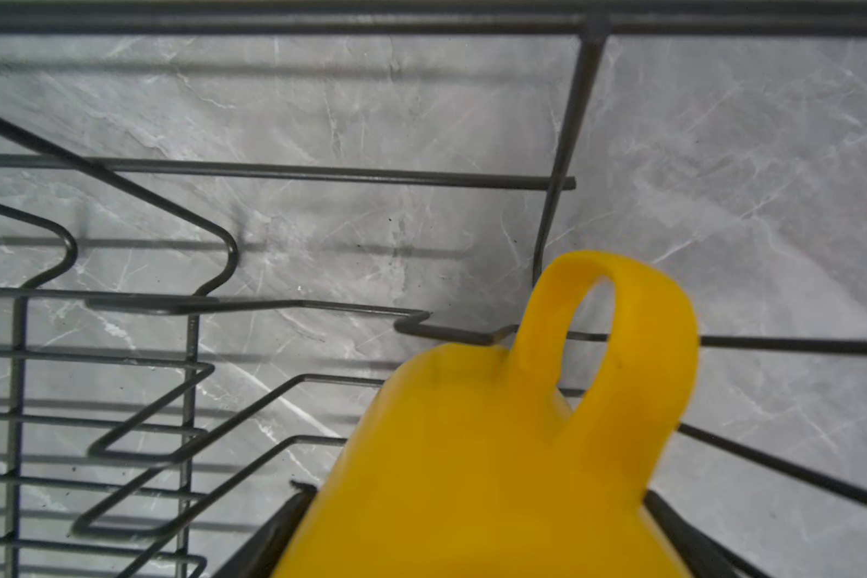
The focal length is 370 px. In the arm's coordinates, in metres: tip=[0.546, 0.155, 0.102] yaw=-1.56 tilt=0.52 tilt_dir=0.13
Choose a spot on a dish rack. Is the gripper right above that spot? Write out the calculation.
Dish rack: at (591, 20)
Spot straight below the gripper: (478, 426)
Gap right in the image ~ 0.023 m
Gap up in the image ~ 0.089 m
Image right, in the arm's axes = (cos(yaw), sin(yaw)) = (cos(-1.56), sin(-1.56)) = (0.011, -1.000)
Image up, in the arm's axes = (-sin(yaw), cos(yaw)) = (1.000, 0.011)
Move = gap right * image right + gap up * image up = 0.023 * (0.011, -1.000) + 0.089 * (1.000, 0.011) = (0.089, -0.022) m
Goal = tip + move = (0.546, 0.155) + (0.089, -0.022) = (0.635, 0.133) m
Length of the move = sqrt(0.089**2 + (-0.022)**2) = 0.092 m
Lined up (within 0.02 m)? 0.092 >= 0.02, so no
